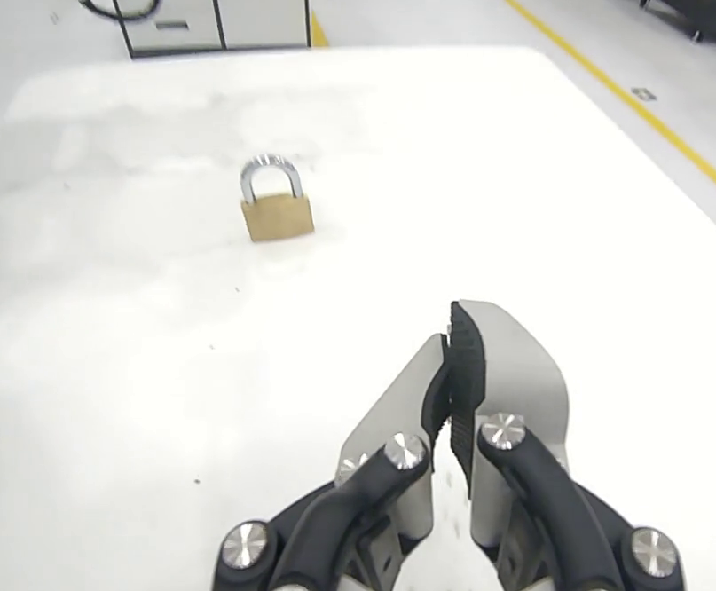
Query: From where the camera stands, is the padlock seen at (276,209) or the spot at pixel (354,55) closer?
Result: padlock seen at (276,209)
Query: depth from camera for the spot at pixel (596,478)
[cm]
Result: 20.2
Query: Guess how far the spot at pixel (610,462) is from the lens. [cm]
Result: 20.8
